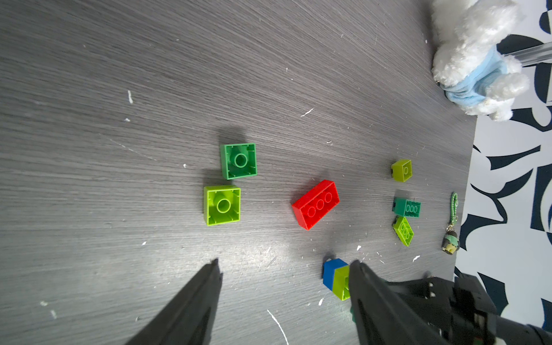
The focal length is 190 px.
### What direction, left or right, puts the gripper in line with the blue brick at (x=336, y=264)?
Right.

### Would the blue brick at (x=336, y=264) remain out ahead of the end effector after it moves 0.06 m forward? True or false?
True.

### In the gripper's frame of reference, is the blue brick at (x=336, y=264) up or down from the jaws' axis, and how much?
Down by 0.165 m.

